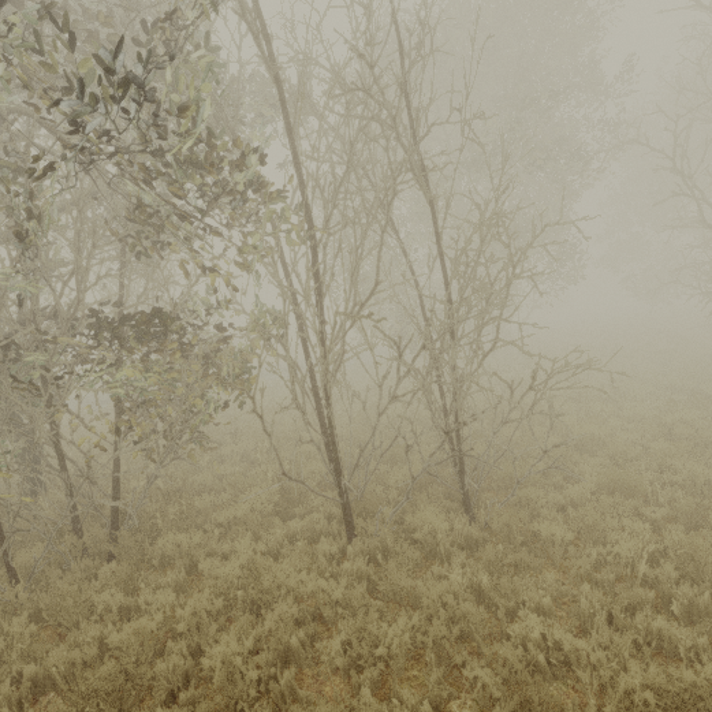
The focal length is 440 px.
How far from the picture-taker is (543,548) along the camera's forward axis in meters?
6.09

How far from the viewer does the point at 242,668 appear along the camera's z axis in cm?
394

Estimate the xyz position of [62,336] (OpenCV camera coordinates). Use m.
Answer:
(-4.51, -0.28, 6.38)

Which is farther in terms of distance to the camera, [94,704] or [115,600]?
[115,600]

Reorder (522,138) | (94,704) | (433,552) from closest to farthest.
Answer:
(94,704) → (433,552) → (522,138)

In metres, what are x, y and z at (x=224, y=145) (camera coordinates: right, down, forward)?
(-1.61, -2.53, 5.32)

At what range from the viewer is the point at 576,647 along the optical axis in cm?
411

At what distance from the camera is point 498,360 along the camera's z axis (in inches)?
795

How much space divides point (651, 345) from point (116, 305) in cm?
2086

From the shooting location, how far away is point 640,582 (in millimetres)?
5403

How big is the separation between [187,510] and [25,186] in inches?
217

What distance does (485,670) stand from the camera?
3871 millimetres

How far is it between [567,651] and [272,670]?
2.86m

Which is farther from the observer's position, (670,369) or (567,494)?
(670,369)

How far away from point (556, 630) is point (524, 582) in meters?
0.85

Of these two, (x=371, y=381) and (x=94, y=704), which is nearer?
(x=94, y=704)

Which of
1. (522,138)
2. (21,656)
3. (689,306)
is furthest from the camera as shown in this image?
(689,306)

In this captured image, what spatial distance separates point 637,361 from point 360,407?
1098 centimetres

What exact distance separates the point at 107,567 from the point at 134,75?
20.6 feet

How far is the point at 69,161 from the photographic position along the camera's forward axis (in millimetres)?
3505

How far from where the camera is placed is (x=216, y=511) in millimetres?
7514

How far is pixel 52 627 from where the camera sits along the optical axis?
535 centimetres

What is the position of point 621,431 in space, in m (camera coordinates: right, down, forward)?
(5.76, 1.69, 10.00)
